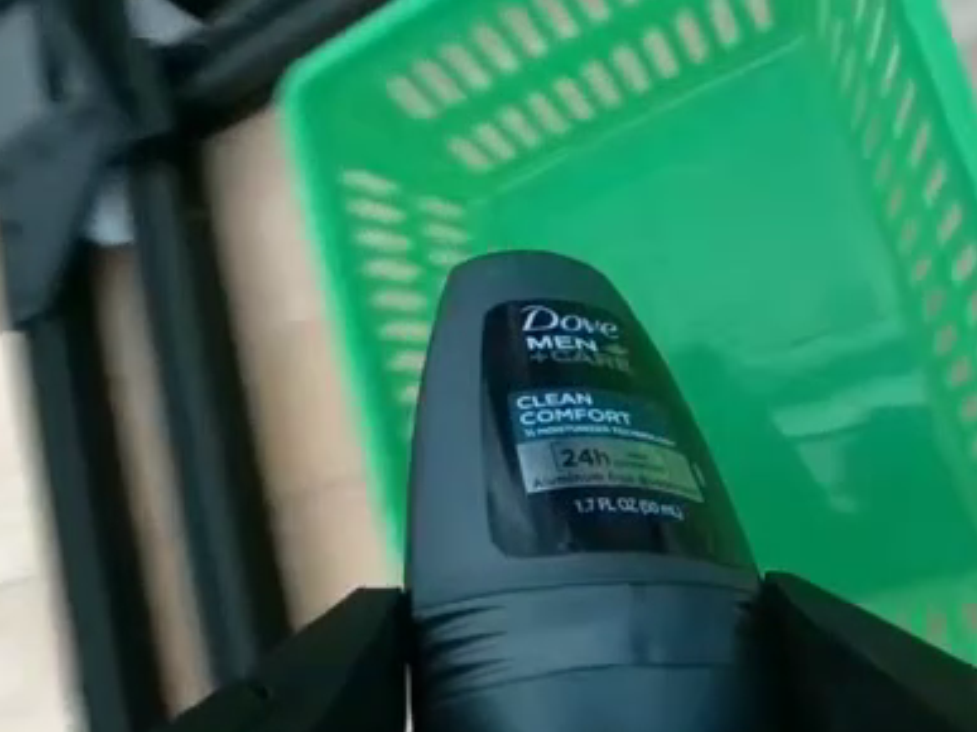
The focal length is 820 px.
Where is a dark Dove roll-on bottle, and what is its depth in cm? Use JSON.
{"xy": [594, 702], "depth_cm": 8.2}
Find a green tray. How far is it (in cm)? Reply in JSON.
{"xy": [723, 145], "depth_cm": 17.8}
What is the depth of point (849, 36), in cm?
15.0
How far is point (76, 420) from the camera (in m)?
0.25
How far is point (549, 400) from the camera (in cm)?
10.1
